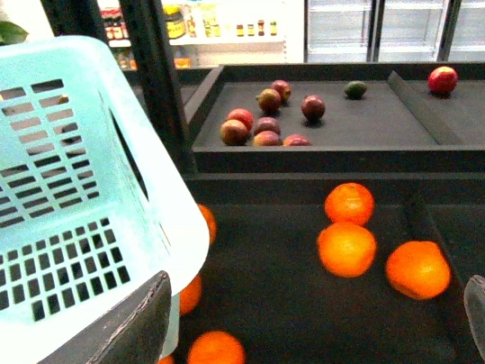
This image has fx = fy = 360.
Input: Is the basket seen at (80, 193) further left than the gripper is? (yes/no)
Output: yes
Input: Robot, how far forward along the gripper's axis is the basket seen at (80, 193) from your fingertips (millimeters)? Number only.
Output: 290
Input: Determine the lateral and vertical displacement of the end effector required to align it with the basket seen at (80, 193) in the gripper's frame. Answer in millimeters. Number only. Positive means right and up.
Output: [-251, -125]
